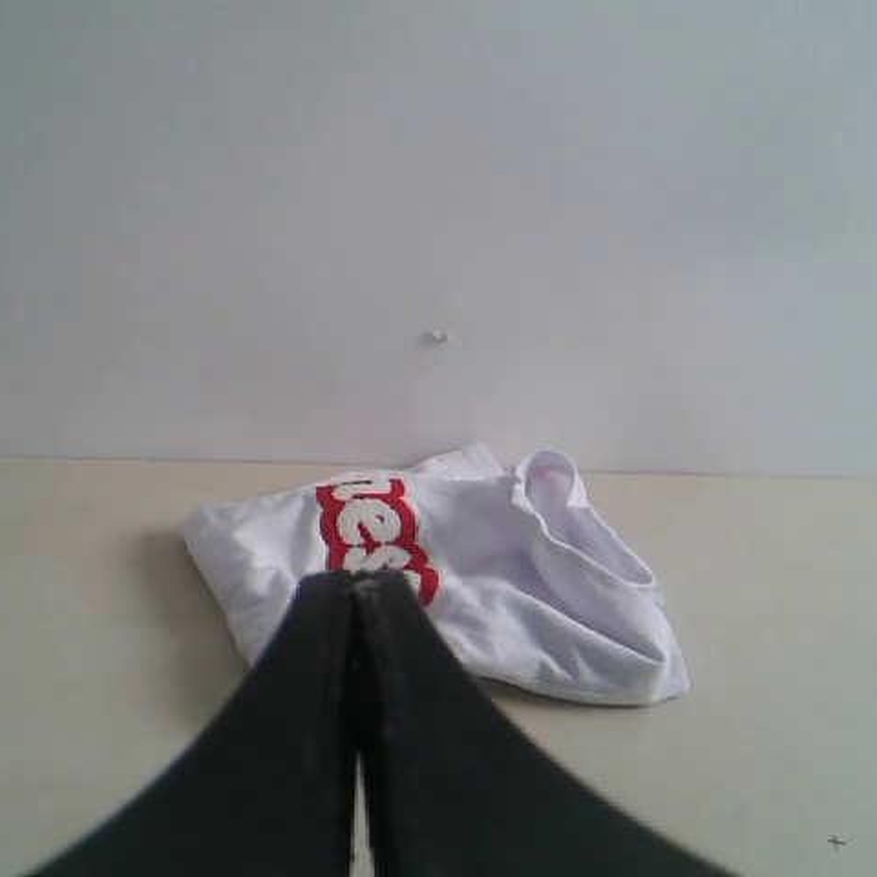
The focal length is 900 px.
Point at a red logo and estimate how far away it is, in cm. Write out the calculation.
Position in the image: (368, 516)
Edges: (329, 554), (417, 537)
Span in the image = √((417 − 329)² + (554 − 537)²) = 90 px
Physical span ≈ 6.4 cm
Depth = focal length × physical span / span in the image = 900 × 6.4 / 90 = 64.0 cm
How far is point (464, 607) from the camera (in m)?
0.560
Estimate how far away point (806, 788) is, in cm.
50.2
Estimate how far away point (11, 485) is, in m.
0.734
